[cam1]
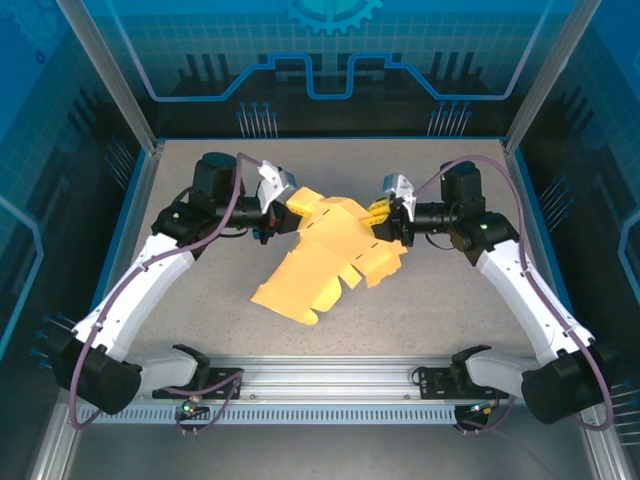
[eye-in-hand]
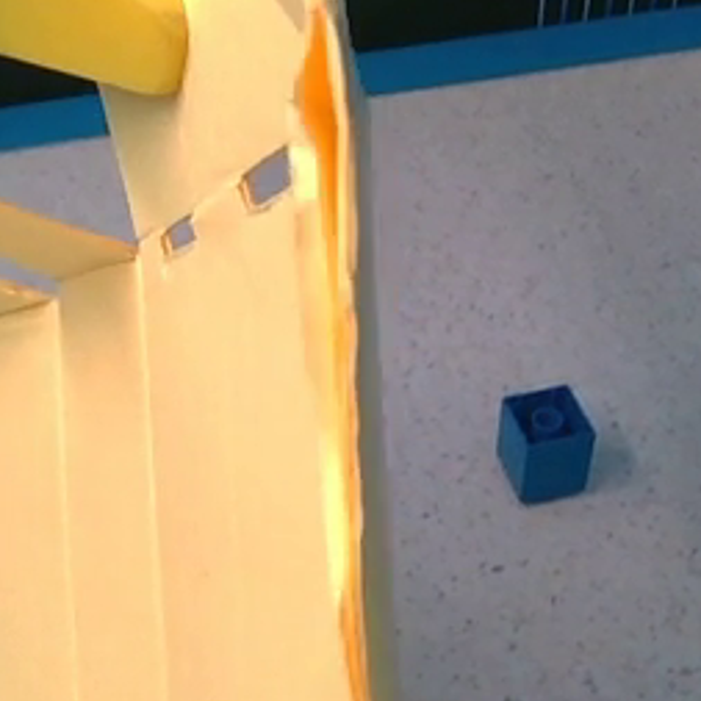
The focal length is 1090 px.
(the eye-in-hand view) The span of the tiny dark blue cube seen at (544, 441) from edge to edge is 4cm.
